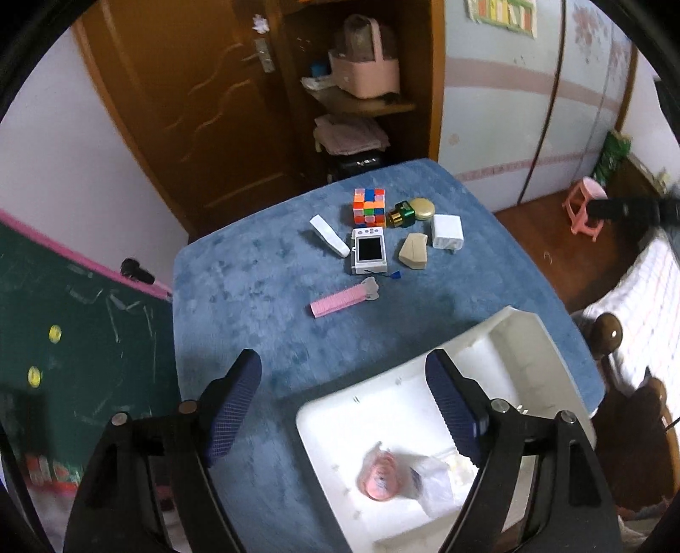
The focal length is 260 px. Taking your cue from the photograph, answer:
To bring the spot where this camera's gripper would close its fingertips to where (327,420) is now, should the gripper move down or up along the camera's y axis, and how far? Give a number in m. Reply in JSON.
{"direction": "down", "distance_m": 0.137}

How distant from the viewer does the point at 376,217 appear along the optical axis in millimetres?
422

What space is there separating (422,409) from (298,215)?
15.70 inches

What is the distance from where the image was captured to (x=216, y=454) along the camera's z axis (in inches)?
2.40

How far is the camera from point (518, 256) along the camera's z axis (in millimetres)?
378

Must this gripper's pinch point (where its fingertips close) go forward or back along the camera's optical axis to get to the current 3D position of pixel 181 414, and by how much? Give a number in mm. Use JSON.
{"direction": "back", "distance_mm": 66}

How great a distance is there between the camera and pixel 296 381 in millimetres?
329

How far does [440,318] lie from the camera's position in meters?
0.348

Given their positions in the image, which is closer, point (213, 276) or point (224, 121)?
point (213, 276)

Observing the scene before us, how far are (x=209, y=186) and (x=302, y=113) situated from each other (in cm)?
64.7

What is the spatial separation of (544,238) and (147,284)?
174.9cm

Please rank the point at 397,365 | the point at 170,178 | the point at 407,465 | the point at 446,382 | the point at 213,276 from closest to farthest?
the point at 446,382, the point at 407,465, the point at 397,365, the point at 213,276, the point at 170,178

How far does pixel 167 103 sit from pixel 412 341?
1.335m

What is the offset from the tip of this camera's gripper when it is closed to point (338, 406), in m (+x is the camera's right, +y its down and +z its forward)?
(0.001, 0.121, 0.170)

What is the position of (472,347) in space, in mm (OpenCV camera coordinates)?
(185, 89, 317)

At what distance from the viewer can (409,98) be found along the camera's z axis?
0.657m

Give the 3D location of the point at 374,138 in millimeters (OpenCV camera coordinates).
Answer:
(148, -597, 948)

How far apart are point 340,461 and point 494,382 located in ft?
0.745

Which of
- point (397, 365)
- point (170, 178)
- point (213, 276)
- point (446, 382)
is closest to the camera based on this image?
point (446, 382)

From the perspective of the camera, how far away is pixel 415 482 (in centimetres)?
22.1

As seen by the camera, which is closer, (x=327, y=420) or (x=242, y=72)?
(x=327, y=420)

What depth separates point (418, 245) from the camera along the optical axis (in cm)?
39.2

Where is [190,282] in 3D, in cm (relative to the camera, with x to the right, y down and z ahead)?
(-28.7, -0.1, 44.4)

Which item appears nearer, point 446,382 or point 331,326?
point 446,382

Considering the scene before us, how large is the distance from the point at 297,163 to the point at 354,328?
1.243 metres

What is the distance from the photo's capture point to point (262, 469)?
26.8 cm

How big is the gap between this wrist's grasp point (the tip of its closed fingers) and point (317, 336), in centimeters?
23.6
